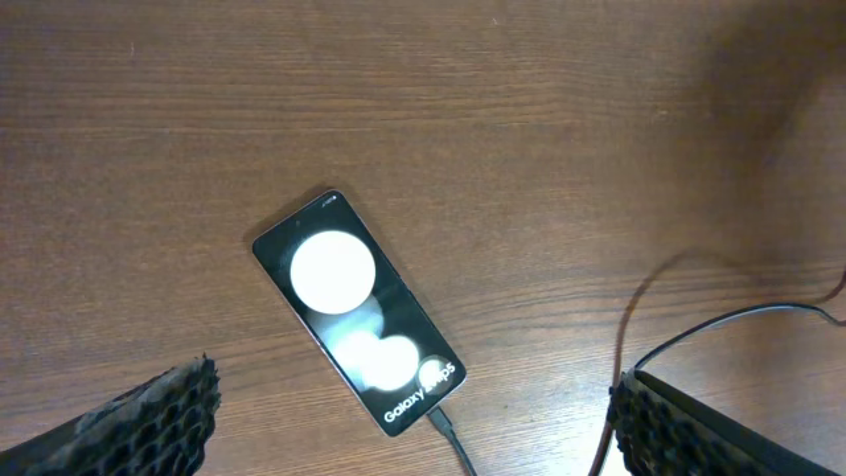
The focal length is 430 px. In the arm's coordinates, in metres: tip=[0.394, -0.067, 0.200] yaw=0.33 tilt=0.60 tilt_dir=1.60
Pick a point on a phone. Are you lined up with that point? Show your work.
Phone: pixel (357, 308)
Going straight down, the gripper lands at: (362, 320)
Error right in the picture ≈ -0.004 m
Error up in the picture ≈ 0.008 m
Picture right, in the arm's axes = (cos(yaw), sin(yaw)) = (cos(0.33), sin(0.33)) = (0.946, 0.324)
Picture up, in the arm's axes = (-sin(yaw), cos(yaw)) = (-0.324, 0.946)
Move = error right × picture right + error up × picture up = -0.004 × (0.946, 0.324) + 0.008 × (-0.324, 0.946) = (-0.006, 0.006) m
Target = tip + move = (0.394, -0.067) + (-0.006, 0.006) = (0.388, -0.061) m
Length of the move = √((-0.006)² + 0.006²) = 0.008 m
Lined up (within 0.02 m)? 0.008 < 0.02, so yes
